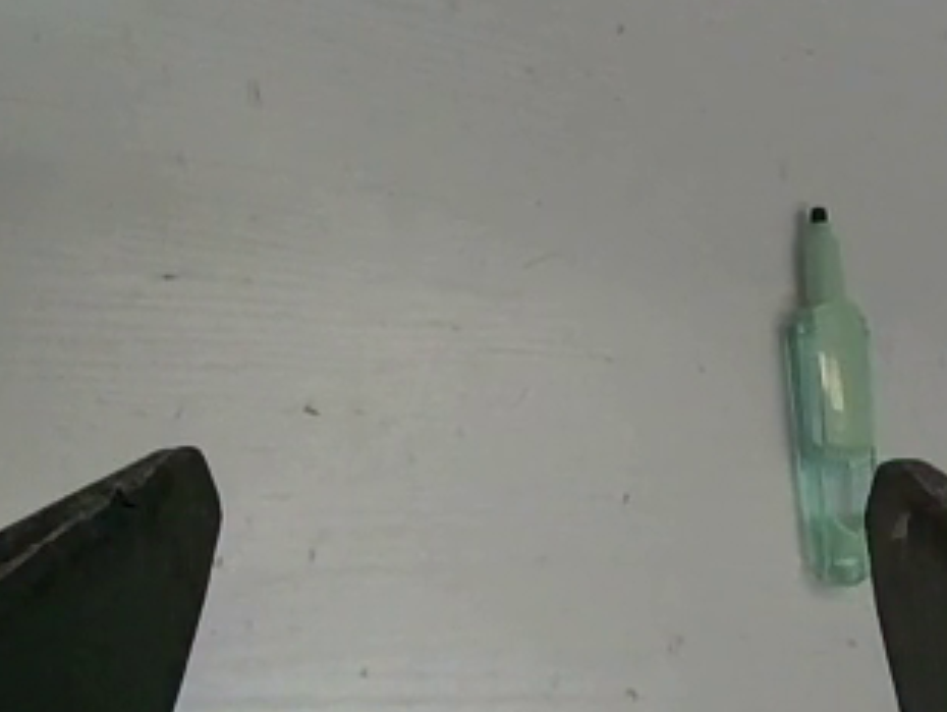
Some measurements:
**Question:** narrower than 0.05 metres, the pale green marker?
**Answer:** yes

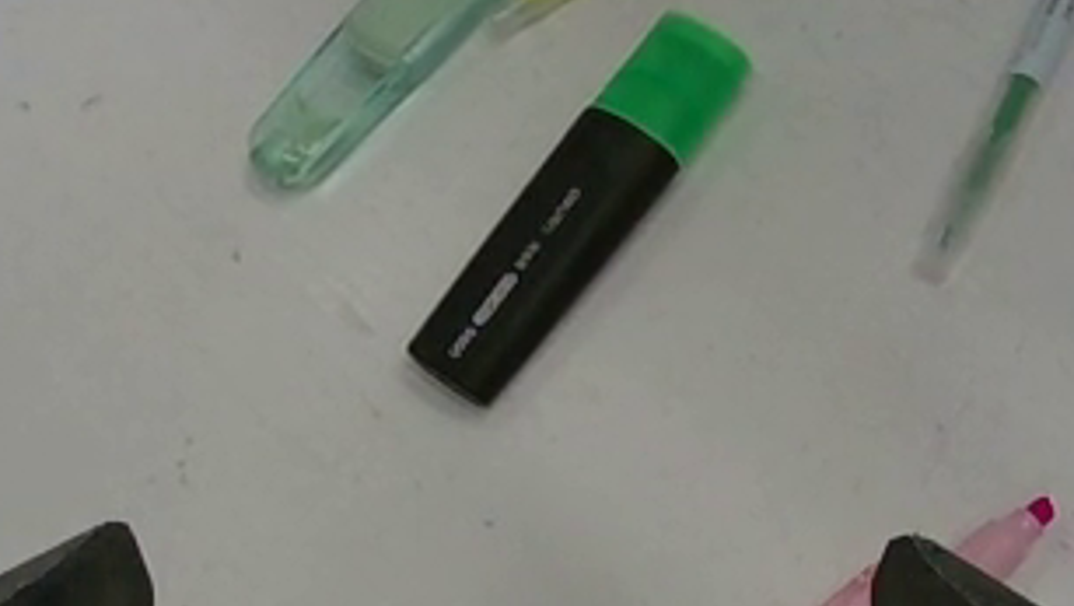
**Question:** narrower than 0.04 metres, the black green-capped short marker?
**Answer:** yes

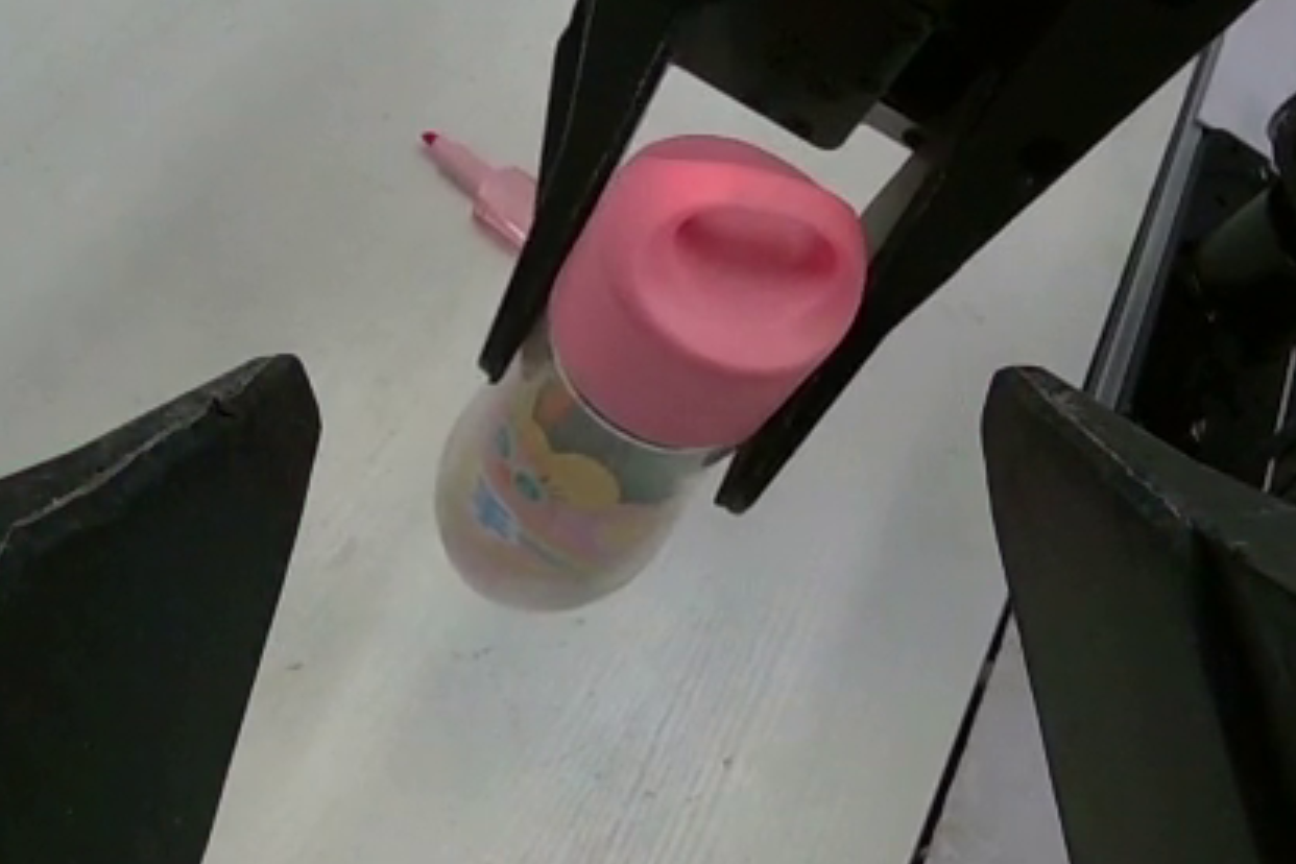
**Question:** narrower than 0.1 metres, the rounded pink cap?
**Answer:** yes

